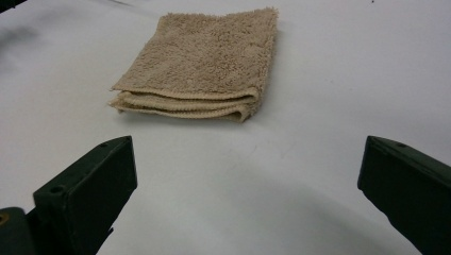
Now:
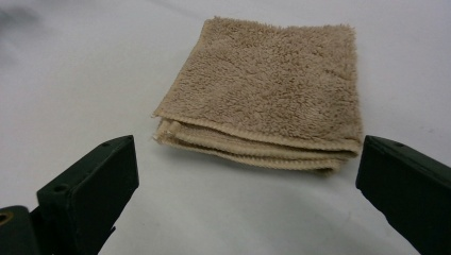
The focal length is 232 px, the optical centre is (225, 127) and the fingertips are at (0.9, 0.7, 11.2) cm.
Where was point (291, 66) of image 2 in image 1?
[222, 43]
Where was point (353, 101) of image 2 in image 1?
[261, 61]
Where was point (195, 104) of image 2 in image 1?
[144, 78]
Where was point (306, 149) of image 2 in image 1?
[221, 99]
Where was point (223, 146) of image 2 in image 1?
[161, 105]
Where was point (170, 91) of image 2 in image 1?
[127, 72]
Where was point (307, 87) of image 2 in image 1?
[232, 57]
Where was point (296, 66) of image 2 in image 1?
[226, 42]
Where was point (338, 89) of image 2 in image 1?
[254, 55]
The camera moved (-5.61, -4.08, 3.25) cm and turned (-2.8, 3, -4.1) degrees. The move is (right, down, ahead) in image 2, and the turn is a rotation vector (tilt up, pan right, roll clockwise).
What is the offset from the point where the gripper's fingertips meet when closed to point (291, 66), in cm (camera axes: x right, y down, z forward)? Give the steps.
Same point in image 1: (222, 43)
Lens distortion: small
With the camera's turn undone = (222, 43) rotated by (2.8, -3, 4.1) degrees = (216, 29)
Shift in x = 216 − 291 = -75 px
Pixels from centre = 216 − 225 = -9 px
Depth = (focal length × move right − pixels from centre × move ahead) / shift = (232 × (-5.61) − (-9) × 3.25) / (-75) = (-1301.52 − (-29.25)) / (-75) = -1272.27 / (-75) = 17.0 cm
Right of the camera = (x − centre x) × depth / focal length = (291 − 225) × 17.0 / 232 = 4.8 cm
Down from the camera = (y − centre y) × depth / focal length = (66 − 127) × 17.0 / 232 = -4.5 cm
From the fingertips = (right, down, depth) − fingertips = (4.8, -4.5, 17.0) − (0.9, 0.7, 11.2) = (3.9, -5.2, 5.8) cm
If I closed now, would that point be between the fingertips? no
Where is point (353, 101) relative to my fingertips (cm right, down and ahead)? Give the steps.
Same point in image 1: (261, 61)
Lens distortion: small
With the camera's turn undone = (261, 61) rotated by (2.8, -3, 4.1) degrees = (254, 51)
Shift in x = 254 − 353 = -99 px
Pixels from centre = 254 − 225 = 29 px
Depth = (focal length × move right − pixels from centre × move ahead) / shift = (232 × (-5.61) − 29 × 3.25) / (-99) = (-1301.52 − 94.25) / (-99) = -1395.77 / (-99) = 14.1 cm
Right of the camera = (x − centre x) × depth / focal length = (353 − 225) × 14.1 / 232 = 7.8 cm
Down from the camera = (y − centre y) × depth / focal length = (101 − 127) × 14.1 / 232 = -1.6 cm
From the fingertips = (right, down, depth) − fingertips = (7.8, -1.6, 14.1) − (0.9, 0.7, 11.2) = (6.9, -2.3, 2.9) cm
If I closed now, would that point be between the fingertips? no
